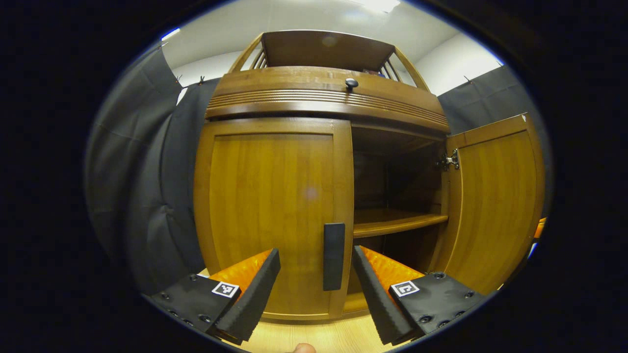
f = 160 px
The surface at (426,100) appears at a camera distance of 10.9 inches.
The surface at (279,251) appears at a camera distance of 9.2 inches.
The surface at (334,119) appears at a camera distance of 10.0 inches.
The surface at (365,219) appears at a camera distance of 14.3 inches.
The surface at (376,100) appears at a camera distance of 10.3 inches.
The surface at (253,98) appears at a camera distance of 9.4 inches.
From where the picture was taken, the surface at (285,179) is about 9.6 inches away.
